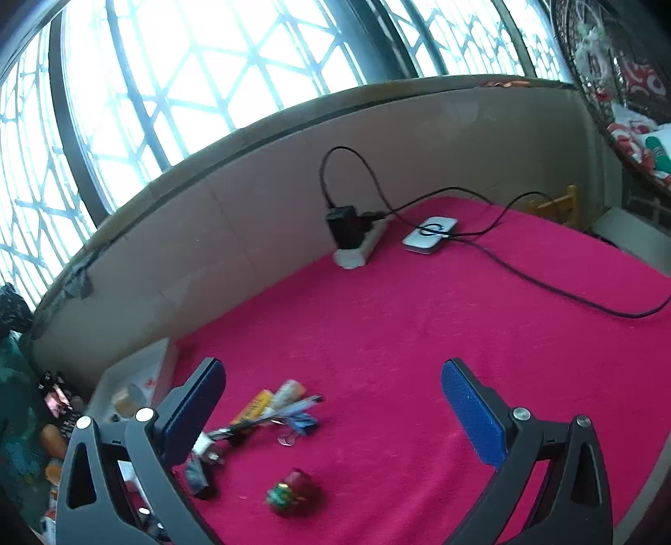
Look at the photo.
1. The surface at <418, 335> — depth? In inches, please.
I'd estimate 10.6 inches.
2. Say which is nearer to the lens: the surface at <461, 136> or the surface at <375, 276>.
the surface at <375, 276>
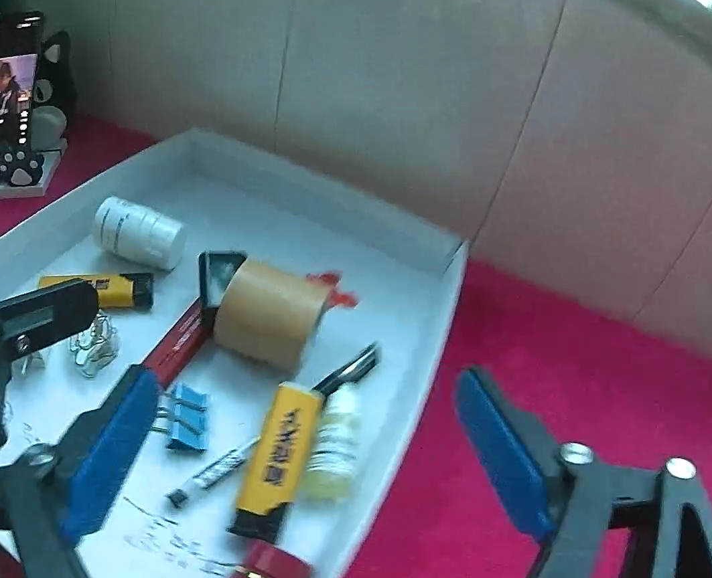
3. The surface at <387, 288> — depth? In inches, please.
I'd estimate 11.8 inches.
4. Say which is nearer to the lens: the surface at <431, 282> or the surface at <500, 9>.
the surface at <500, 9>
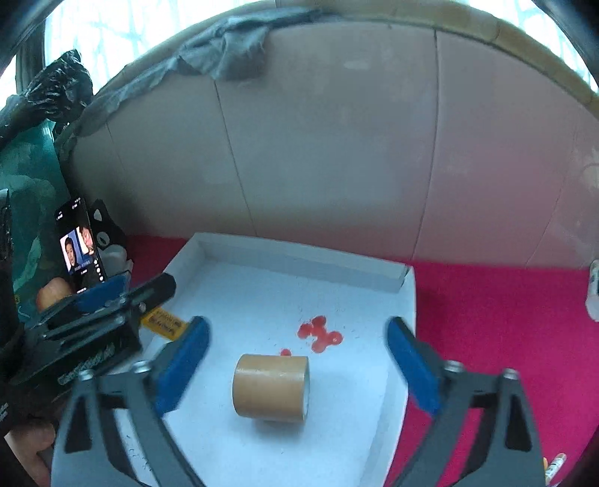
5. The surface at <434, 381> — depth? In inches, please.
I'd estimate 2.4 inches.
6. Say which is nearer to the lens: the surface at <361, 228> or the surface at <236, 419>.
the surface at <236, 419>
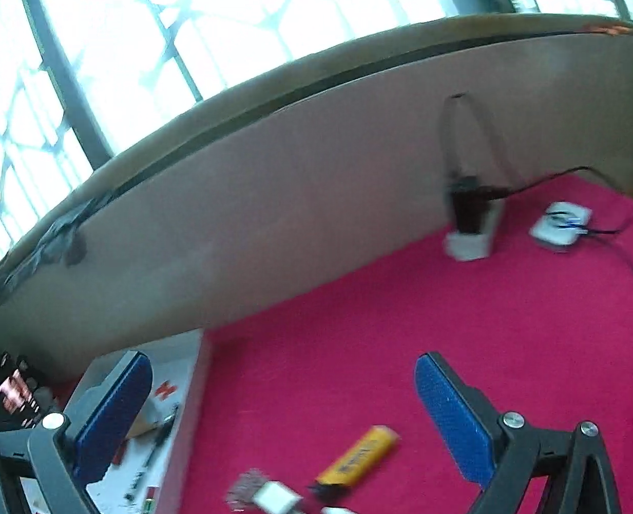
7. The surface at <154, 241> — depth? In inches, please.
I'd estimate 15.8 inches.
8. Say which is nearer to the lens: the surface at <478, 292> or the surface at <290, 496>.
the surface at <290, 496>
